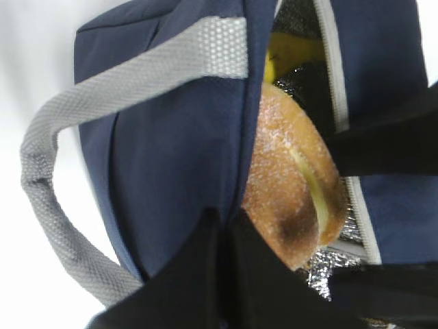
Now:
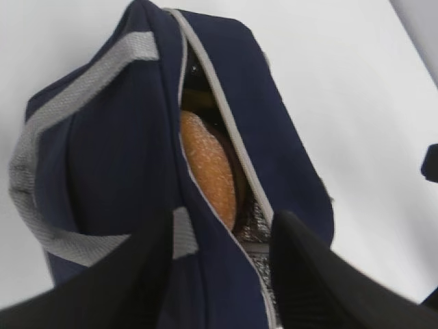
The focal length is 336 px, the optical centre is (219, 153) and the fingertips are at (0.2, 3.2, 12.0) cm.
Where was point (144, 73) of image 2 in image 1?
[216, 99]
